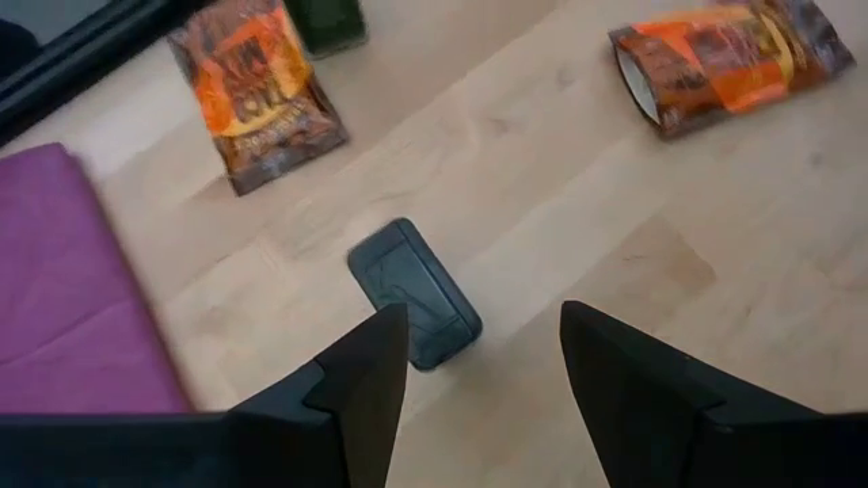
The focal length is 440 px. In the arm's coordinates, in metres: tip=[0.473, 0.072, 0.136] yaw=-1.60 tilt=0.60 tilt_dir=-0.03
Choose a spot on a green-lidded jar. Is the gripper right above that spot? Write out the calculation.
Green-lidded jar: at (323, 33)
Where the gripper would land: (465, 337)
Offset right in the picture ≈ -0.080 m
Offset up in the picture ≈ 0.186 m
Picture right, in the arm's axes = (cos(yaw), sin(yaw)) = (cos(-1.60), sin(-1.60)) = (-0.029, -1.000)
Picture up, in the arm's axes = (-sin(yaw), cos(yaw)) = (1.000, -0.029)
Move = offset right × picture right + offset up × picture up = -0.080 × (-0.029, -1.000) + 0.186 × (1.000, -0.029) = (0.188, 0.075) m
Goal = tip + move = (0.473, 0.072) + (0.188, 0.075) = (0.661, 0.147) m
Distance to move = √(0.188² + 0.075²) = 0.202 m
Lined up (within 0.02 m)? 0.202 ≥ 0.02, so no
